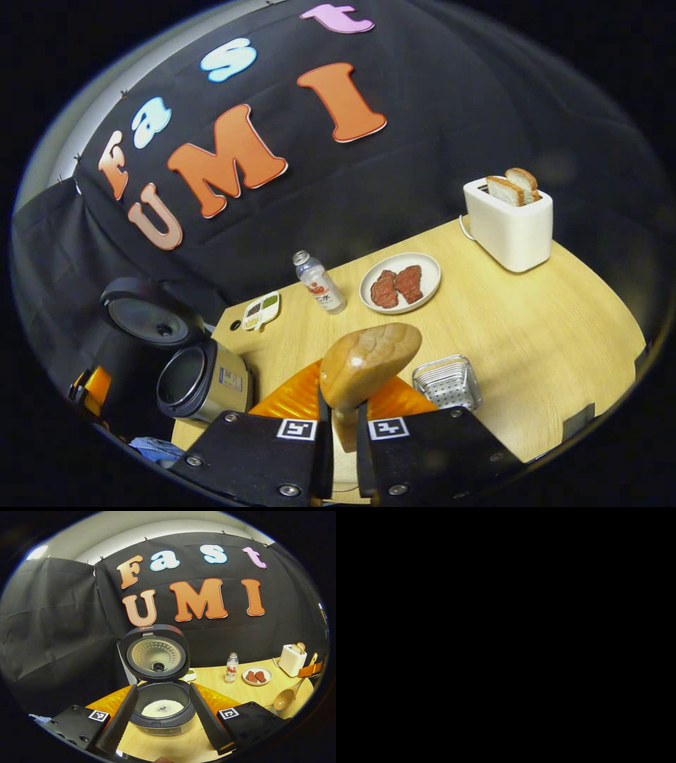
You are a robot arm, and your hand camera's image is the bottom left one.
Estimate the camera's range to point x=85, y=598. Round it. Depth: 72 centimetres.
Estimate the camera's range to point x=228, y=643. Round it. Depth: 71 centimetres.
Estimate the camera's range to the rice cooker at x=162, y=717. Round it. Depth: 23 centimetres.
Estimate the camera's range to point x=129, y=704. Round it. Depth: 10 centimetres.
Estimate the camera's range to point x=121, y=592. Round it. Depth: 86 centimetres.
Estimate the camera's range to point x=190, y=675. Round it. Depth: 67 centimetres.
